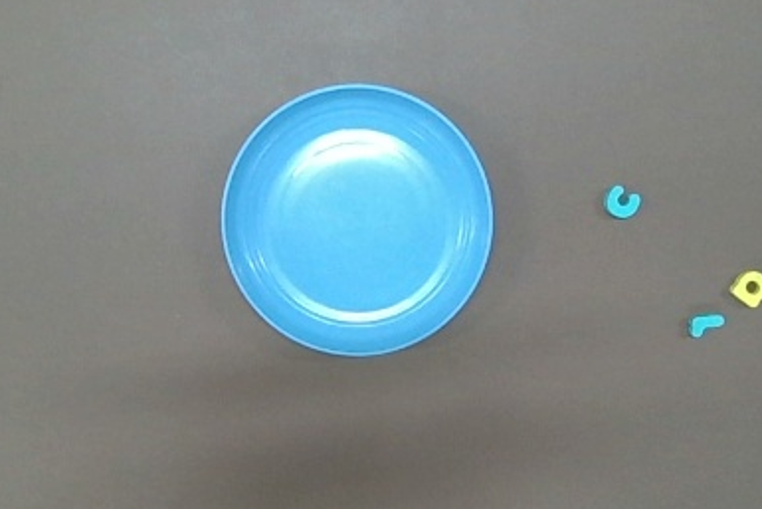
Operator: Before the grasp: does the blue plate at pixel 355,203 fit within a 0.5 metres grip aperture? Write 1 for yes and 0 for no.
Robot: 1
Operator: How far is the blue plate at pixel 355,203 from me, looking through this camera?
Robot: Roughly 575 millimetres.
